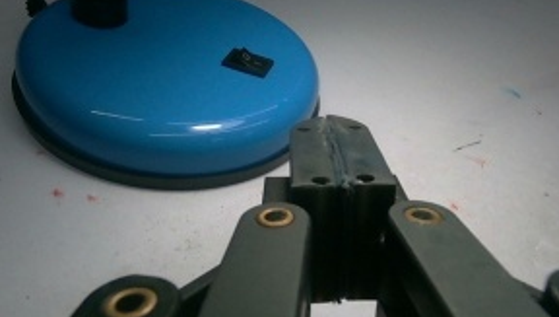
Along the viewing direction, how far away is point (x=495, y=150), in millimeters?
Approx. 232 millimeters.
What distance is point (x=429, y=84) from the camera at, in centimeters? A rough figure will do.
Approx. 27 centimeters.
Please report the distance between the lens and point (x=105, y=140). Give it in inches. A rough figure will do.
Approx. 6 inches.
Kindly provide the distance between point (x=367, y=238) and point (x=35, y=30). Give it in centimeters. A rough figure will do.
Approx. 18 centimeters.
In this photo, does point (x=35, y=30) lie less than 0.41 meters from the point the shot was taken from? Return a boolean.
True
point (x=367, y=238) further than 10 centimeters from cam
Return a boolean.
False
